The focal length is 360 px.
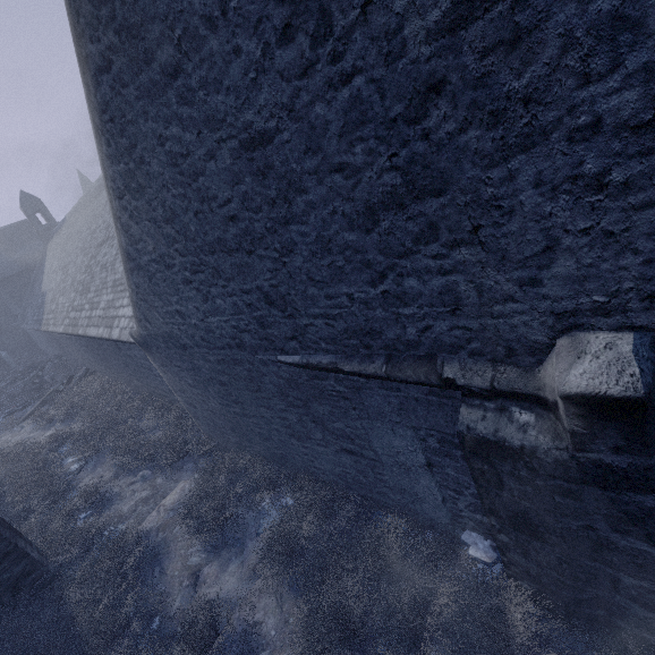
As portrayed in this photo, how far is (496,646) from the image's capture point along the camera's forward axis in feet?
11.4

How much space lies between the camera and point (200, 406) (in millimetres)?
7636

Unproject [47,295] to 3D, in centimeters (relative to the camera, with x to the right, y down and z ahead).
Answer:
(-1851, -217, 2421)

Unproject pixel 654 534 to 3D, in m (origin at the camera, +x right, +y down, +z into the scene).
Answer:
(2.09, 1.32, 2.32)

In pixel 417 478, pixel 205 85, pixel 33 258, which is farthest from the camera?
pixel 33 258

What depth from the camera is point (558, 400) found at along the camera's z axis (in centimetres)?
225

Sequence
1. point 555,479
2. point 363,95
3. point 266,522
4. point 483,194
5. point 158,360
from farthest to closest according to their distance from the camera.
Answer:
point 158,360
point 266,522
point 555,479
point 363,95
point 483,194

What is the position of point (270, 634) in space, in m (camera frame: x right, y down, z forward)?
(-0.71, 3.79, 4.61)

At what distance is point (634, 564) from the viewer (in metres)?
2.57

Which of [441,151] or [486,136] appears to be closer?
[486,136]

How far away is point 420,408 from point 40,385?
23.6m

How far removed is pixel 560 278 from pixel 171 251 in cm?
430

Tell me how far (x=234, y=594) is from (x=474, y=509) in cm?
362

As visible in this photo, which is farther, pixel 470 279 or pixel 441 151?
pixel 470 279

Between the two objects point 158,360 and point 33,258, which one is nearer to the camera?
point 158,360

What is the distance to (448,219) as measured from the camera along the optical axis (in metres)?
2.27

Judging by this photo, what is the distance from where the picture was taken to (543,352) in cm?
238

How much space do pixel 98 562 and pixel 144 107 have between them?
731cm

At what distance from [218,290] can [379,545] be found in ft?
12.5

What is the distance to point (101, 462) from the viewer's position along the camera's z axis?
408 inches

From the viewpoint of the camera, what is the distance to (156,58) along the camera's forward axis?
118 inches

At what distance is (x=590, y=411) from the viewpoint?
6.67 feet

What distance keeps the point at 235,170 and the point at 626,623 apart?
507 cm
